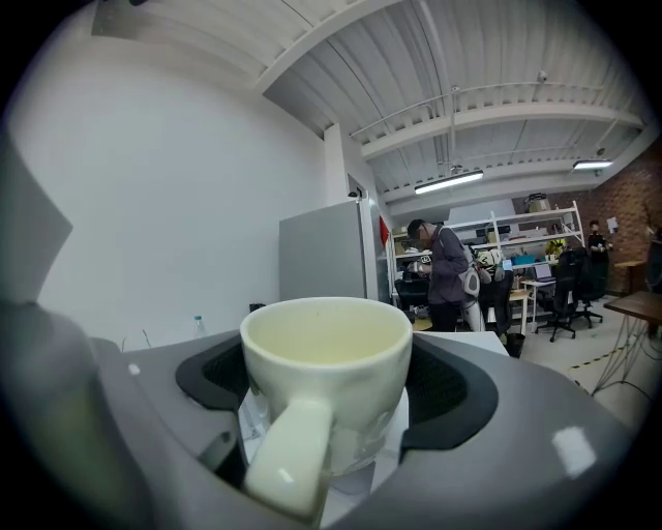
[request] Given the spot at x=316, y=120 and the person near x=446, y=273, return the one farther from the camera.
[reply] spot at x=316, y=120
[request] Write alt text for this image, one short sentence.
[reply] Wrist-camera view of a cream mug close to the gripper, with people and desks in a workshop-style office behind.
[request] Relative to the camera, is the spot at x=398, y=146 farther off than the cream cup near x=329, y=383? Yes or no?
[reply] yes
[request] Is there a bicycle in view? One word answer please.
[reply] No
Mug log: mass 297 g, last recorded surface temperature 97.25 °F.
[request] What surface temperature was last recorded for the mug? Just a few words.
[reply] 97.25 °F
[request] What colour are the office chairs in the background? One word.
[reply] Black
